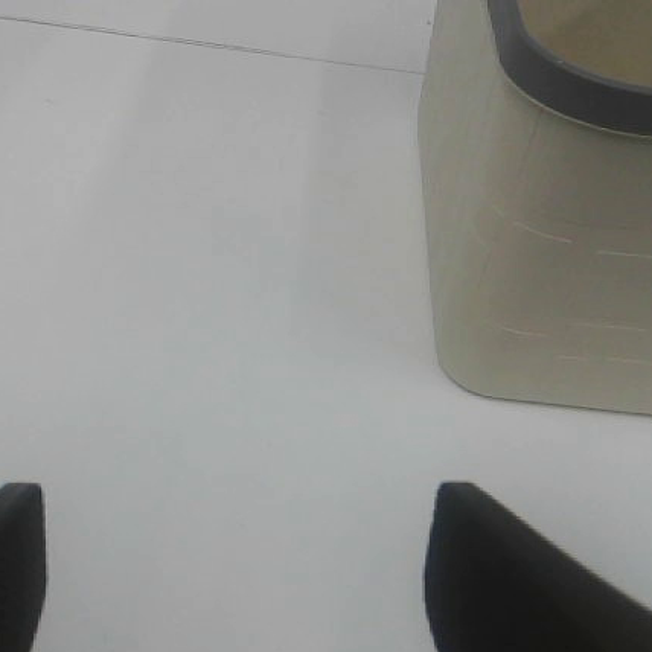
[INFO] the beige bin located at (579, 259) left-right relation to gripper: right
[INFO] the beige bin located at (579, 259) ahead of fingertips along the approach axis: 23.7 cm
